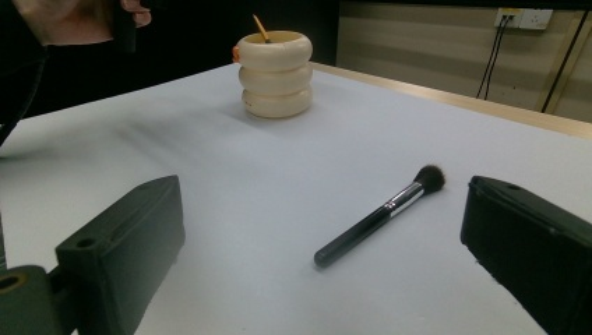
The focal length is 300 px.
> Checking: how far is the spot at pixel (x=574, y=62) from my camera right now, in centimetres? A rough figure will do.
113
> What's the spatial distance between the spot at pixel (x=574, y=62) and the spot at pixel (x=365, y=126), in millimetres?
1263
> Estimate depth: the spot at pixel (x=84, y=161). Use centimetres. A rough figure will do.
35
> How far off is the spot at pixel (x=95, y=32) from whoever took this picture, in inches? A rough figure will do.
14
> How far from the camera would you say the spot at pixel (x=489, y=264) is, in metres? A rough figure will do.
0.08
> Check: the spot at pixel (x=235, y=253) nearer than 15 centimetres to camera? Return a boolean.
False
